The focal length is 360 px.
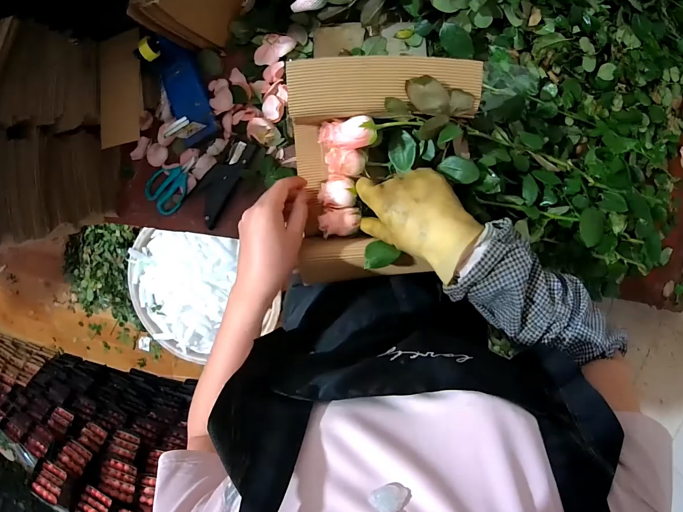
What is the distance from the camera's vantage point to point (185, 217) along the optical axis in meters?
0.576

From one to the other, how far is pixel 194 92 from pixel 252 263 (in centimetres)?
33.8

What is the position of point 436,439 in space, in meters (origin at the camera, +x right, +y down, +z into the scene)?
(0.059, 0.117, 0.201)

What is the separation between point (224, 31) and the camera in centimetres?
47.6

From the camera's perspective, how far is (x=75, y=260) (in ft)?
4.774

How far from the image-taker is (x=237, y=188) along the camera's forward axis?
1.843 feet

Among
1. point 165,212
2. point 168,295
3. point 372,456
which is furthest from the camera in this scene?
point 168,295

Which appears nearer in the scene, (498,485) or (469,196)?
(498,485)

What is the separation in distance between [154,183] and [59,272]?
159.0cm

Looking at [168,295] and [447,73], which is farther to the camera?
[168,295]

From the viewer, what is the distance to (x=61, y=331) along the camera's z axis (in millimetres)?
1587

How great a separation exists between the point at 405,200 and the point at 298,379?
0.200 metres

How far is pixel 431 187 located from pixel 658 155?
55.5cm

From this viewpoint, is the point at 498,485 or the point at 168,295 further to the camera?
the point at 168,295

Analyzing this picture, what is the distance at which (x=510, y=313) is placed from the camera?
321 millimetres

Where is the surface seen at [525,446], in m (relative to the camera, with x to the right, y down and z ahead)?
(0.116, 0.122, 0.183)

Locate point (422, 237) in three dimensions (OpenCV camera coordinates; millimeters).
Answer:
(80, -18, 346)

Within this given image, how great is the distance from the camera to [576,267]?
19.32 inches

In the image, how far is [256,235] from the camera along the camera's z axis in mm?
361

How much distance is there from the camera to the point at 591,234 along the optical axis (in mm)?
436

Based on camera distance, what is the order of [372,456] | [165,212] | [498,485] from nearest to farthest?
[498,485] < [372,456] < [165,212]

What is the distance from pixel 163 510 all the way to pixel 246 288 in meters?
0.233

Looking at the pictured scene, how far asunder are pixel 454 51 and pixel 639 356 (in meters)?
1.028
